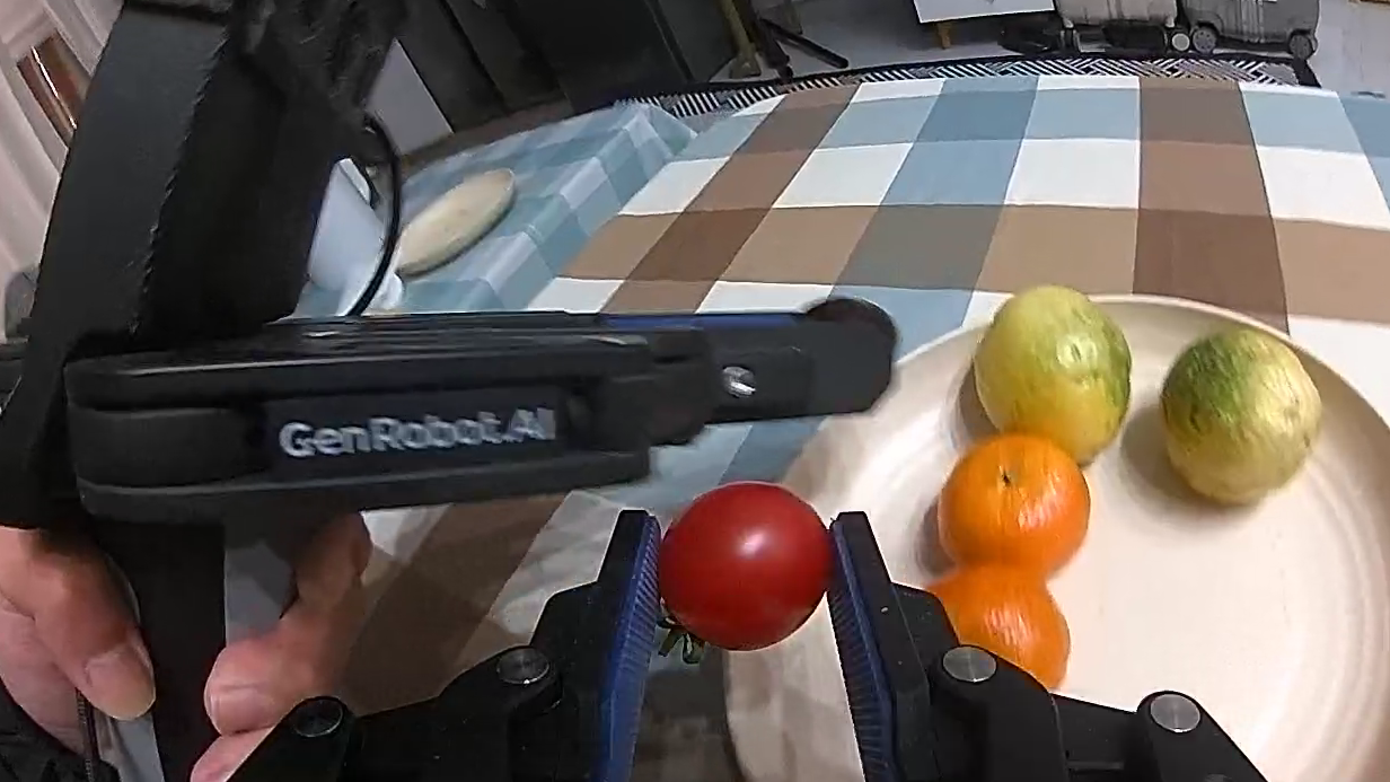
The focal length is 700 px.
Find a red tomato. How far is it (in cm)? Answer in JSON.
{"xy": [742, 561], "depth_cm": 11.2}
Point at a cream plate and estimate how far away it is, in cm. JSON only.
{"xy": [1301, 612], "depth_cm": 13.1}
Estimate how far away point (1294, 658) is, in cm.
12.4
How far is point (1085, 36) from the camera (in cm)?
134.4
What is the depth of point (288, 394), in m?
0.073
